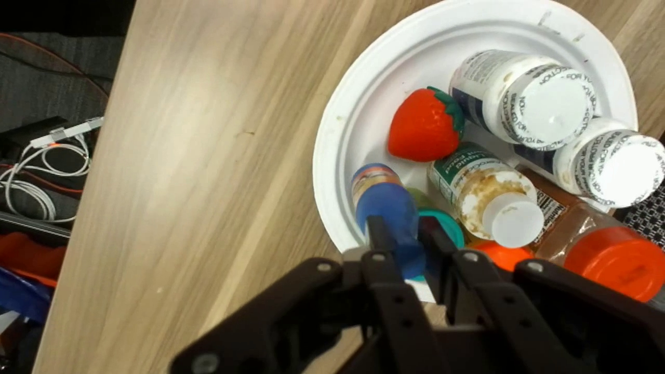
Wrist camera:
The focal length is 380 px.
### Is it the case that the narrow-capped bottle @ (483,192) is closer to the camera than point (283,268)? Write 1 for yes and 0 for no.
1

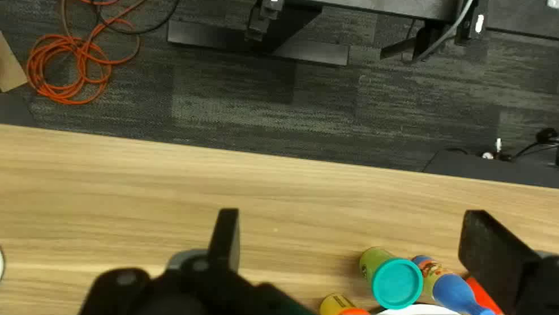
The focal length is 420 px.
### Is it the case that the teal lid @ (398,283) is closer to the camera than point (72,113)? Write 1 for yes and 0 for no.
1

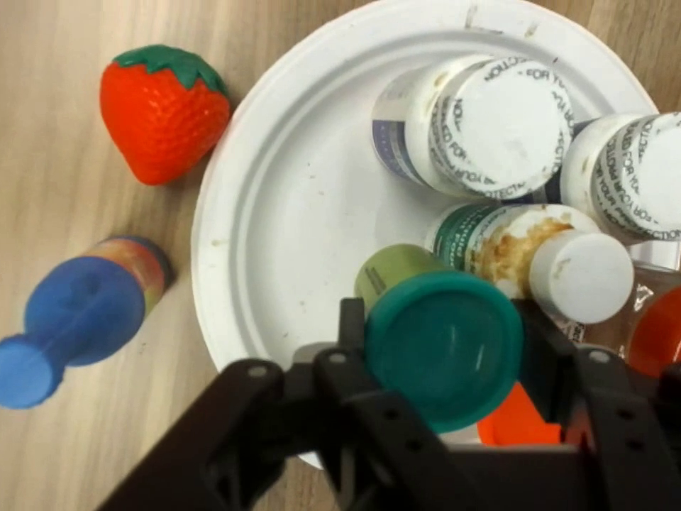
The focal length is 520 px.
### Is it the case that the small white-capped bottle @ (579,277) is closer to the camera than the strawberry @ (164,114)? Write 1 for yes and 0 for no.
1

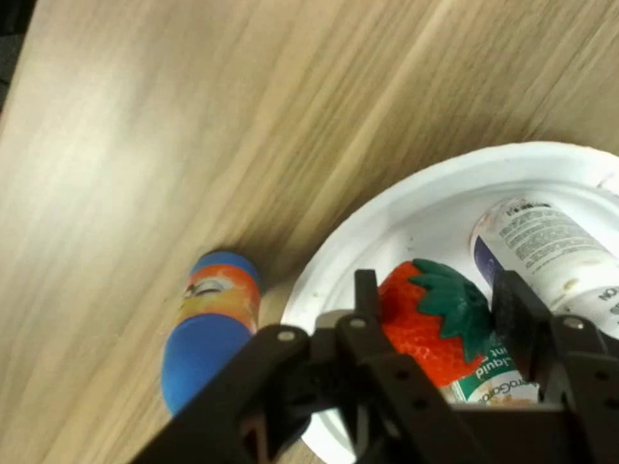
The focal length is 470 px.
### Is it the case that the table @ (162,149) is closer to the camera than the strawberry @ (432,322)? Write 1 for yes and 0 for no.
0

